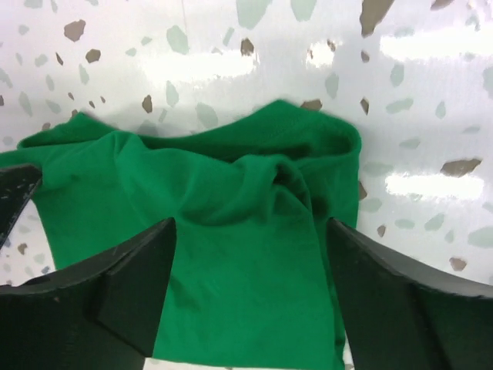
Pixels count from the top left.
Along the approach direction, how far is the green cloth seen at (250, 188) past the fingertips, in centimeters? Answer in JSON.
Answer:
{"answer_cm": 2.7}
